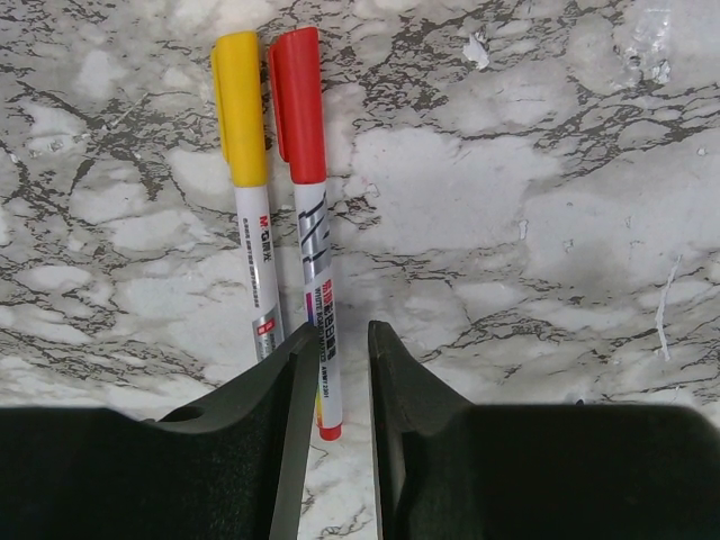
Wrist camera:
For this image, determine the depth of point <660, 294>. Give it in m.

approx. 0.156 m

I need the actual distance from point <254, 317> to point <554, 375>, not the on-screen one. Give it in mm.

approx. 115 mm

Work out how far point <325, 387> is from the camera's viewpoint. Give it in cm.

approx. 15.9 cm

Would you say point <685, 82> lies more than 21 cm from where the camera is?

no

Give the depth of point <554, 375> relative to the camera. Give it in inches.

approx. 6.7 in

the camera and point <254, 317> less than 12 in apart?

yes

